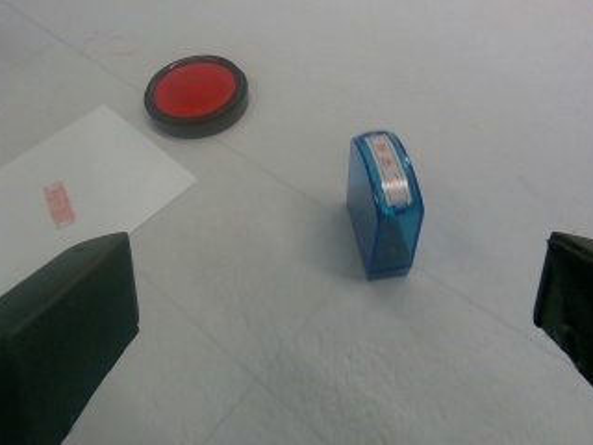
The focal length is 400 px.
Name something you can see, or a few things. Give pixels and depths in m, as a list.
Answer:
- blue stamp (384,203): 0.163 m

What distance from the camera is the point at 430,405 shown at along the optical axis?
17.0 centimetres

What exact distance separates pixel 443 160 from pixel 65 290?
221 mm

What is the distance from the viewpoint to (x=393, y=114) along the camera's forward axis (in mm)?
263

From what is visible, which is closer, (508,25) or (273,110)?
(273,110)

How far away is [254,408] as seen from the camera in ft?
0.565

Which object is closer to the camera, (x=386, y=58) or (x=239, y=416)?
(x=239, y=416)

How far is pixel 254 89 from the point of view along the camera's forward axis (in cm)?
28.2

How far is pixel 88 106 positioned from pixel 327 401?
250mm

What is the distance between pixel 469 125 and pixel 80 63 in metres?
0.288

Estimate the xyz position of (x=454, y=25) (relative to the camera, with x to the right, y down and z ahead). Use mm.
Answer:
(124, -154, 312)

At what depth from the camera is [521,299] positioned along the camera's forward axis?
193 millimetres

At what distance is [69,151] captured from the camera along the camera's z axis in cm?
25.9

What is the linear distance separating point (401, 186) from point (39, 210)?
0.676 feet

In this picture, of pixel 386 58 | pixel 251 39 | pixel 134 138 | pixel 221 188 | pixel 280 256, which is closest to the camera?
pixel 280 256

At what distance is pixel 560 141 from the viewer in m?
0.245

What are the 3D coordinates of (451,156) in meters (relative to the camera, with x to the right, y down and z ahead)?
(0.093, -0.040, 0.242)

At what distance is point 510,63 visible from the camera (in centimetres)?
28.5
